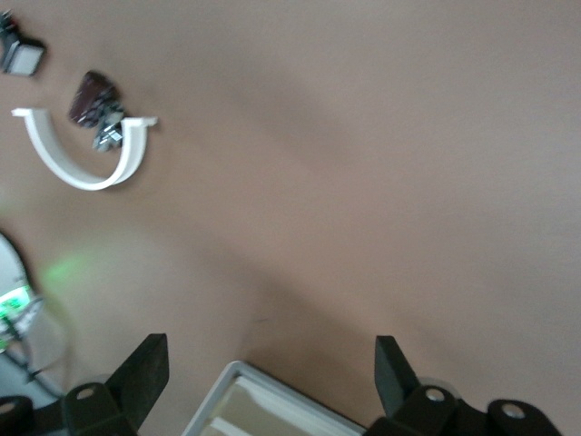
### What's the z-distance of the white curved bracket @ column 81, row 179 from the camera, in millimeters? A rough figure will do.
About 445 mm from the camera.

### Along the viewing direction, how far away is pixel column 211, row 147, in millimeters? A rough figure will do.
382 mm.

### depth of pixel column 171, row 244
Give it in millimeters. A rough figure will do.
Depth: 451 mm.

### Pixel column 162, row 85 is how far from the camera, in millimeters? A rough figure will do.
Approximately 374 mm.

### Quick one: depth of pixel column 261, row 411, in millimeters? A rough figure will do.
Roughly 469 mm.

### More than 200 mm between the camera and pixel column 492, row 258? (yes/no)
Yes

